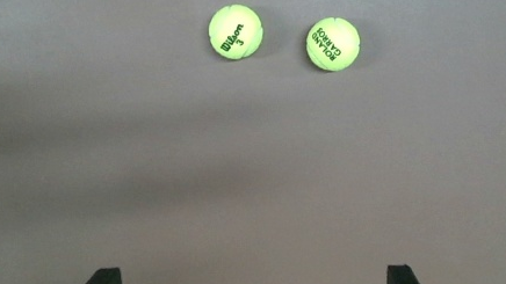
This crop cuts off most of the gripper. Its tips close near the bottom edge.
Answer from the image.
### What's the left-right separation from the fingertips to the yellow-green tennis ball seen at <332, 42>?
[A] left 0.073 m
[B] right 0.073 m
[B] right 0.073 m

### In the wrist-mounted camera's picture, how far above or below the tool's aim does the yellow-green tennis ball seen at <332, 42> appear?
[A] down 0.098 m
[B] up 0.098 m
[B] up 0.098 m

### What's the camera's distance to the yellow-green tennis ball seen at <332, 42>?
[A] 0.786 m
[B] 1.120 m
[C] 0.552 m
[C] 0.552 m

